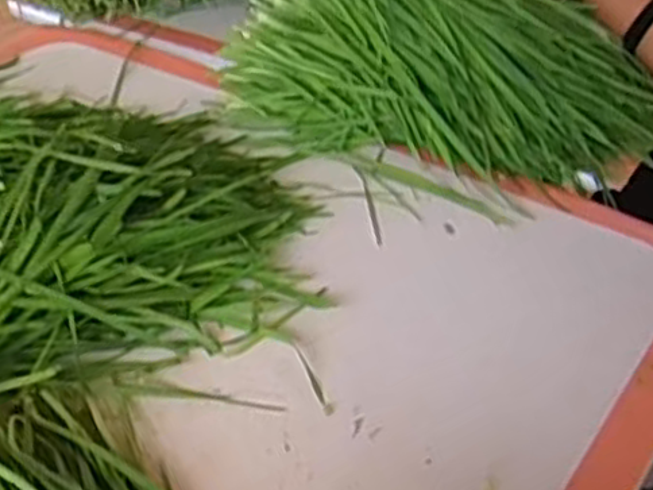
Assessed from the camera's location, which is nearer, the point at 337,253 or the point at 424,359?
the point at 424,359

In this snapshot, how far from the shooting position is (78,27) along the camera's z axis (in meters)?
1.029

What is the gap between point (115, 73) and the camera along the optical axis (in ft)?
3.073

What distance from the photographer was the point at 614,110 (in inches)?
31.99

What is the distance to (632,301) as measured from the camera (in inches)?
24.83

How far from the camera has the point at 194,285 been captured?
2.103 ft

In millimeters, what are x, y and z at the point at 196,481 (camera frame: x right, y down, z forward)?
(-77, 139, 527)

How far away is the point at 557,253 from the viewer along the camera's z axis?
2.220 ft

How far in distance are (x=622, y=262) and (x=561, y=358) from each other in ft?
0.384

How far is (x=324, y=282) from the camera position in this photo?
65.8 cm

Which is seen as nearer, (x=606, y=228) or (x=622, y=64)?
(x=606, y=228)

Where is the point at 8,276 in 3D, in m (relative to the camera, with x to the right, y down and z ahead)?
(-0.203, 0.020, 0.578)

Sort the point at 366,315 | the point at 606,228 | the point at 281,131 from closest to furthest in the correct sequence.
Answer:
the point at 366,315 < the point at 606,228 < the point at 281,131

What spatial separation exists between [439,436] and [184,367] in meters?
0.176

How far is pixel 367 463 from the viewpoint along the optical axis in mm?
531

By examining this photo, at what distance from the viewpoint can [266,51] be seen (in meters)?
0.820

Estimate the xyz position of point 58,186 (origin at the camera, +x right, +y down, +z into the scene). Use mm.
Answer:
(-186, -40, 629)

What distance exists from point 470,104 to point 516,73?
52 millimetres

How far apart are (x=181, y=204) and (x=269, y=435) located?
0.209 meters

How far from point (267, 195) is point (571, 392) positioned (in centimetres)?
29.7

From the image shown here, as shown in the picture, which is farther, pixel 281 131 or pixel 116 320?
pixel 281 131

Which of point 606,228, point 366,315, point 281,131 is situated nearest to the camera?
point 366,315

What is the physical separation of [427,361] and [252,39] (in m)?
0.375
